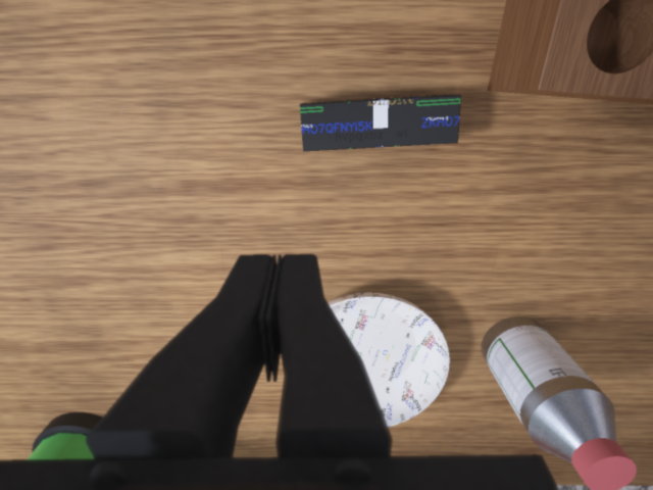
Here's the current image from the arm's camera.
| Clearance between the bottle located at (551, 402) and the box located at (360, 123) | 17.0 centimeters |
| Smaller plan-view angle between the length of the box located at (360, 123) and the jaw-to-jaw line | 2 deg |
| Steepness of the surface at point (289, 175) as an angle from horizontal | 0 deg |
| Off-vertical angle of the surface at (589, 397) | 32 deg |
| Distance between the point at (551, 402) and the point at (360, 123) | 22.4 centimeters |
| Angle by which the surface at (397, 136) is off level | 0 deg |
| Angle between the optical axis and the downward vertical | 21 deg |
